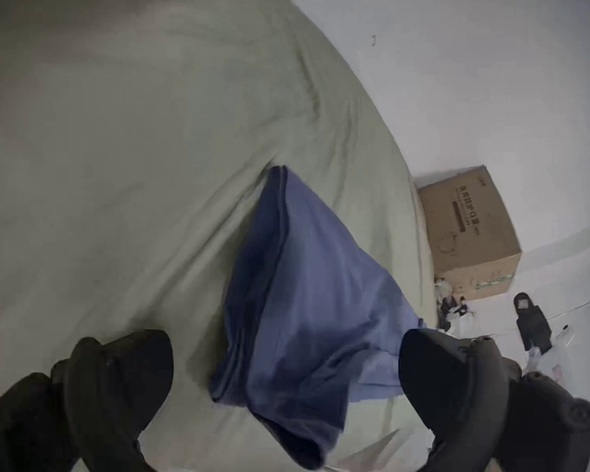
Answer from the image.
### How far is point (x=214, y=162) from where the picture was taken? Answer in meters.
Point (x=214, y=162) is at a depth of 0.140 m.

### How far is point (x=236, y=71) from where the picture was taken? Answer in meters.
Point (x=236, y=71) is at a depth of 0.181 m.

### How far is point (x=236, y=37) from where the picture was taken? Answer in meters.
Point (x=236, y=37) is at a depth of 0.200 m.

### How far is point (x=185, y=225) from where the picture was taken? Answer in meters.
Point (x=185, y=225) is at a depth of 0.113 m.

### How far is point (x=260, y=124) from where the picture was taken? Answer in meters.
Point (x=260, y=124) is at a depth of 0.188 m.

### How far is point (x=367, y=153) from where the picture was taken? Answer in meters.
Point (x=367, y=153) is at a depth of 0.453 m.

